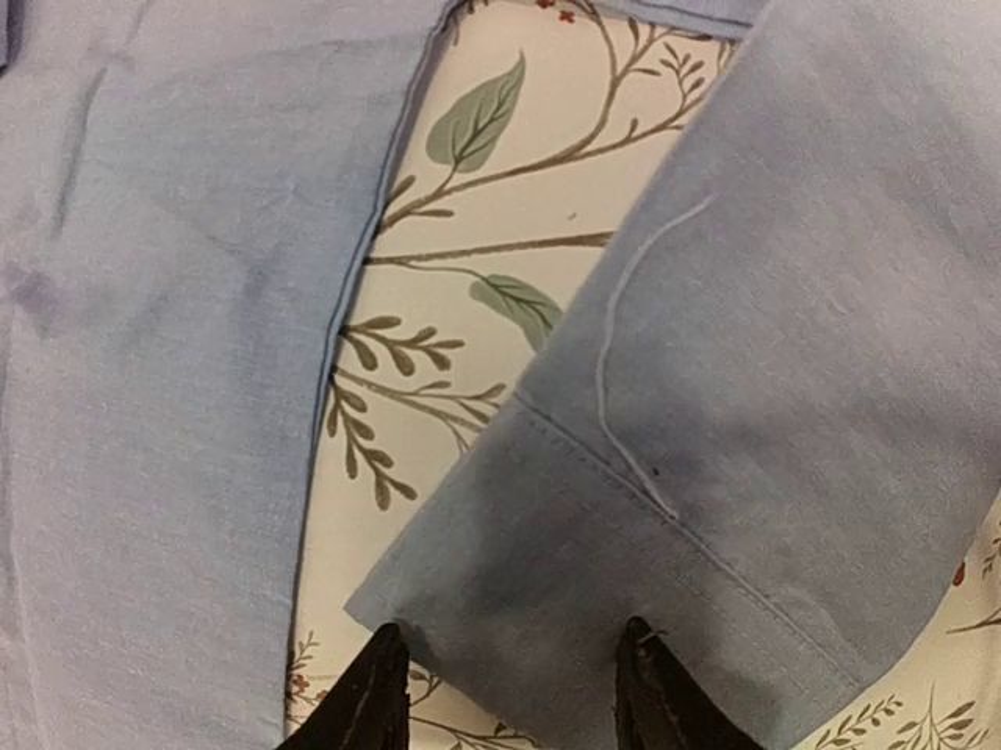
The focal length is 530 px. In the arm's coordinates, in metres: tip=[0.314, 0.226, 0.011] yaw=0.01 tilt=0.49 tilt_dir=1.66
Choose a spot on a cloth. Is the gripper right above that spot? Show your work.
Cloth: at (756, 410)
Spot straight below the gripper: (511, 637)
Error right in the picture ≈ 0.048 m
Error up in the picture ≈ 0.044 m
Picture right, in the arm's axes = (cos(yaw), sin(yaw)) = (cos(0.01), sin(0.01)) = (1.000, 0.010)
Picture up, in the arm's axes = (-sin(yaw), cos(yaw)) = (-0.010, 1.000)
Move = error right × picture right + error up × picture up = 0.048 × (1.000, 0.010) + 0.044 × (-0.010, 1.000) = (0.048, 0.044) m
Goal = tip + move = (0.314, 0.226) + (0.048, 0.044) = (0.362, 0.270) m
Length of the move = √(0.048² + 0.044²) = 0.065 m
Lined up (within 0.02 m)? 0.065 ≥ 0.02, so no
